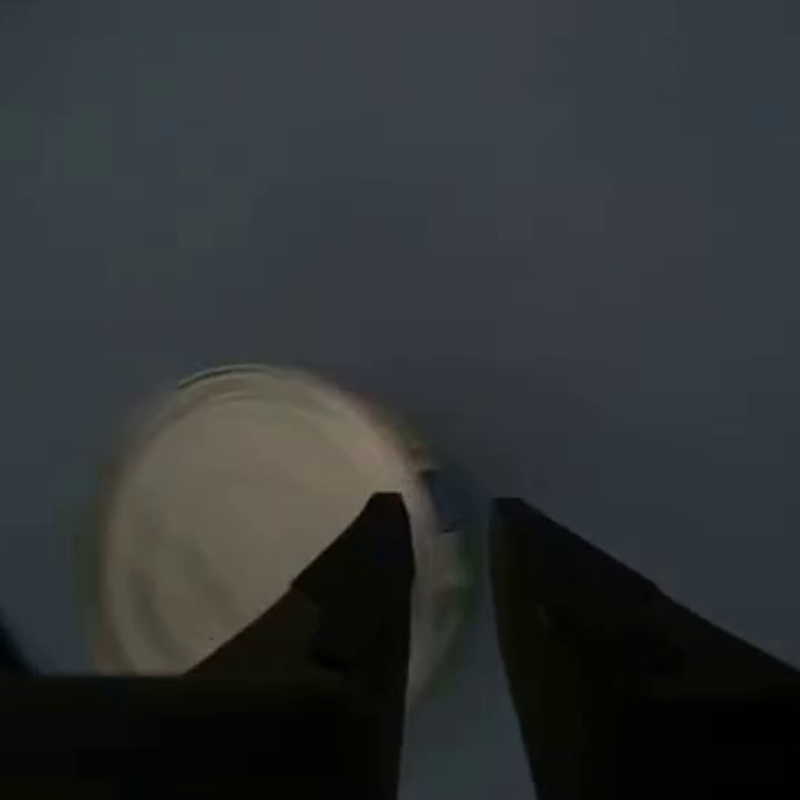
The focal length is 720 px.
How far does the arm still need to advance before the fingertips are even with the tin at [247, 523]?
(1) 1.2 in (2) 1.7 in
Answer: 1
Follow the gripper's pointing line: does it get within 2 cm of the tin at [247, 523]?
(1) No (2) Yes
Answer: 1
